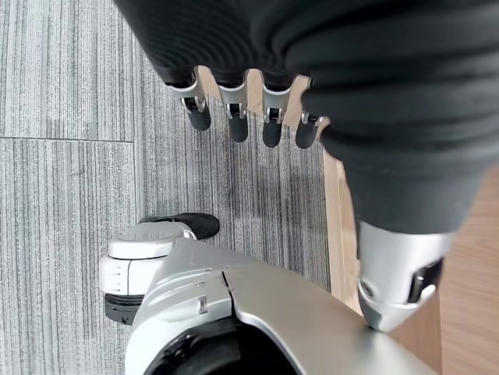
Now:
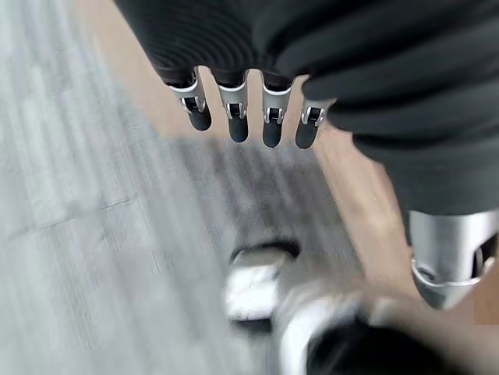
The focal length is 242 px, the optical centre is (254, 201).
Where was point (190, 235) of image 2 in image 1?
[178, 199]
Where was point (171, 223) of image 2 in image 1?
[162, 180]
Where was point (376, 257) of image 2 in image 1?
[348, 271]
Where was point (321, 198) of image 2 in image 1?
[314, 202]
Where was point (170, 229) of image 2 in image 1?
[158, 186]
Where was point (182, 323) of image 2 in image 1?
hidden
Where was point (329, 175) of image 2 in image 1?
[327, 183]
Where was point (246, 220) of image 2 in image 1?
[239, 201]
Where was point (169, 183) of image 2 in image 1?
[171, 138]
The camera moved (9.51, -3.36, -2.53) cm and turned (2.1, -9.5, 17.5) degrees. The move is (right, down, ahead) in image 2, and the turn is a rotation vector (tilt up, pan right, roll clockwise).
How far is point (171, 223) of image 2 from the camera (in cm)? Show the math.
Same point in image 1: (162, 180)
Lens distortion: small
With the camera's turn undone = (162, 180) rotated by (-2.1, 9.5, -17.5) degrees = (204, 211)
Shift in x = 204 − 171 = 33 px
Pixels from centre = 204 − 254 = -50 px
Depth = (focal length × move right − pixels from centre × move ahead) ÷ shift = (242 × 9.51 − (-50) × (-2.53)) ÷ 33 = (2301.42 − 126.5) ÷ 33 = 2174.92 ÷ 33 = 65.9 cm
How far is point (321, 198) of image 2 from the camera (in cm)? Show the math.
Same point in image 1: (314, 202)
Lens distortion: small
With the camera's turn undone = (314, 202) rotated by (-2.1, 9.5, -17.5) degrees = (357, 186)
Shift in x = 357 − 321 = 36 px
Pixels from centre = 357 − 254 = 103 px
Depth = (focal length × move right − pixels from centre × move ahead) ÷ shift = (242 × 9.51 − 103 × (-2.53)) ÷ 36 = (2301.42 − (-260.59)) ÷ 36 = 2562.01 ÷ 36 = 71.2 cm
